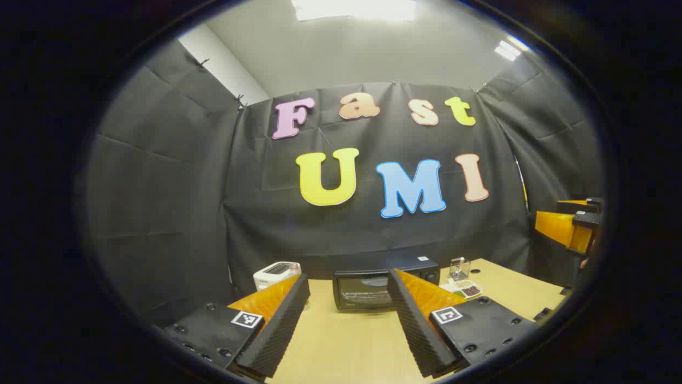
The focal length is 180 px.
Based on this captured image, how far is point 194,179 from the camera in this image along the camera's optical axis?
728mm

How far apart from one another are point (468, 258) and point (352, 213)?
0.750m

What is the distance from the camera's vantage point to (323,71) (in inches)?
86.86

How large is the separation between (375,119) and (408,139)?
0.262 meters

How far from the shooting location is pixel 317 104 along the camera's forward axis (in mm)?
1136

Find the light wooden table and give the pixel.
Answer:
(348, 345)

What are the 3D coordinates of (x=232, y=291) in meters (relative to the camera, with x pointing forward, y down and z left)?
(0.740, 0.681, 0.665)

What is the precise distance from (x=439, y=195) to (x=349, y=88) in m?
1.105

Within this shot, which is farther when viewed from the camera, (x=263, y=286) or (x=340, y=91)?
(x=340, y=91)

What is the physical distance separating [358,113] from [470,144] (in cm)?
78.9

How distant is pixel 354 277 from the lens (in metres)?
0.503

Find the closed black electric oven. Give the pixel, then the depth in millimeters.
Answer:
[369,287], 494 millimeters

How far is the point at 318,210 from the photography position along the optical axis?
91.6 cm

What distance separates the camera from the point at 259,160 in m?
1.029

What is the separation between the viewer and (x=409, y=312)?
7.5 cm

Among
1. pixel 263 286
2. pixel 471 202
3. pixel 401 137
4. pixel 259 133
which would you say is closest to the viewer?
pixel 263 286

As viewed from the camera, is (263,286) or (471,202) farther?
(471,202)

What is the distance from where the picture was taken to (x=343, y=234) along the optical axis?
888 mm

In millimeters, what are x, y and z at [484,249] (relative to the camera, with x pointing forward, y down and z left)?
(721, 378, -856)
